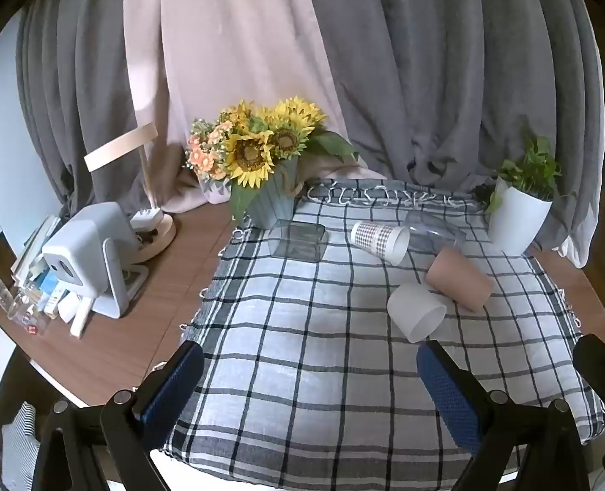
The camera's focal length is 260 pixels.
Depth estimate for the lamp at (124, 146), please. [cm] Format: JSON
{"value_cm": 38.6}
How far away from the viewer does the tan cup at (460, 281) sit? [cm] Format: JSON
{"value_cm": 33.5}
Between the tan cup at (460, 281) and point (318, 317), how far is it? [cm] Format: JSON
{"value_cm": 22.4}
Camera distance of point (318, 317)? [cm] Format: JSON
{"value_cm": 37.0}
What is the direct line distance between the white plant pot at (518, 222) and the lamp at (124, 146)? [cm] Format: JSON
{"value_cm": 78.8}
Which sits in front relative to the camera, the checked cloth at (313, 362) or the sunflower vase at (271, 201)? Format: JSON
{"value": "checked cloth"}
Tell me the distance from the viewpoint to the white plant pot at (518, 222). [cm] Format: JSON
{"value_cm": 39.0}
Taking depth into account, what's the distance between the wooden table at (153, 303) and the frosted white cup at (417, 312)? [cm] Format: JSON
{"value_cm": 44.2}
